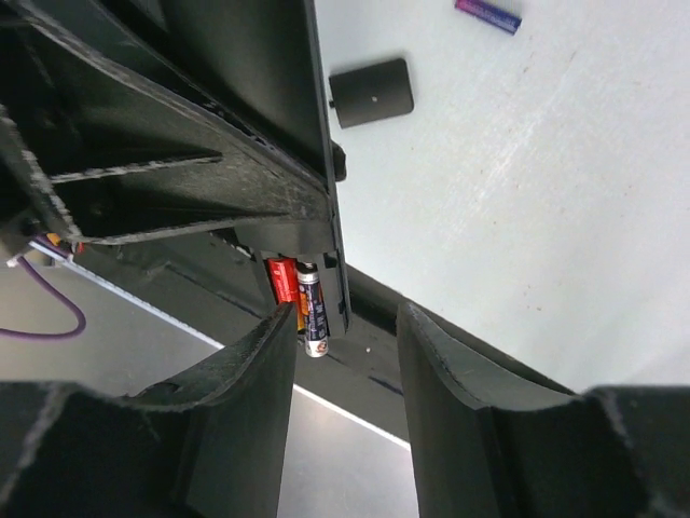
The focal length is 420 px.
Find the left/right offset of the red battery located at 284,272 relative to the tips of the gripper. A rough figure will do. 2 centimeters to the left
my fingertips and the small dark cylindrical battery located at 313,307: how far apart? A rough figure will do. 2 centimeters
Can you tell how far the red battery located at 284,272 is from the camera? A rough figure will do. 16 centimeters
